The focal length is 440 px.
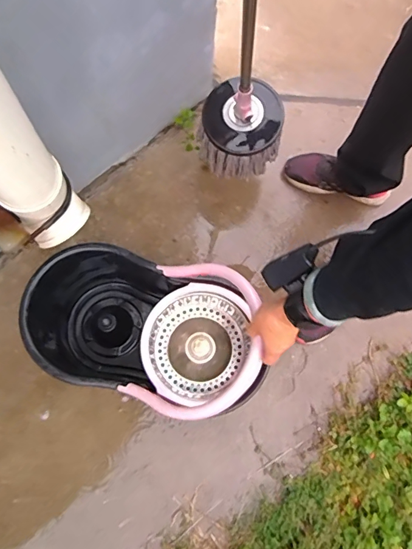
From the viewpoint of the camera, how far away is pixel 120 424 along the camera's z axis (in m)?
0.909

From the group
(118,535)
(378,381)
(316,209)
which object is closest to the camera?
(118,535)

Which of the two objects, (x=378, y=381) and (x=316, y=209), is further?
(x=316, y=209)

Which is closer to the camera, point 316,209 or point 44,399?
point 44,399

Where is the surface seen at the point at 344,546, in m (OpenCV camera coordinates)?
(0.271, 0.530, 0.853)

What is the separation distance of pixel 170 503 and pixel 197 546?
9.4cm

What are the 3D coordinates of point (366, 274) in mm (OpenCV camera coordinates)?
(142, 0, 389)

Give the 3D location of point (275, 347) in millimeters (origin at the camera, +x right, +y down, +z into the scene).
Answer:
(92, 96, 582)

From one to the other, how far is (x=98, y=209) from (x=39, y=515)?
2.158 ft

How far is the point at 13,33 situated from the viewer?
596mm

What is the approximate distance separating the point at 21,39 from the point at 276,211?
66.0 centimetres

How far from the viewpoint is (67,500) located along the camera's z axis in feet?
2.841

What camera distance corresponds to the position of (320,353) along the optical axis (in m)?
0.982

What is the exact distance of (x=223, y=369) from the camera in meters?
0.863

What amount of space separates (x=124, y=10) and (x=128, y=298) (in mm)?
560

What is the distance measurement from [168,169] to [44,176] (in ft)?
1.503

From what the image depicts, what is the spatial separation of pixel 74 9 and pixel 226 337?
0.611m

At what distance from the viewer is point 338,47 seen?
120.0 centimetres

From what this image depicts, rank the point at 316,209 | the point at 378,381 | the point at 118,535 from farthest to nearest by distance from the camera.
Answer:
the point at 316,209
the point at 378,381
the point at 118,535

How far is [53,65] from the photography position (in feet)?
2.288

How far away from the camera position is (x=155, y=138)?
1084 mm

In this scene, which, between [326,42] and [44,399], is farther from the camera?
[326,42]

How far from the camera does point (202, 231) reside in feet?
3.403
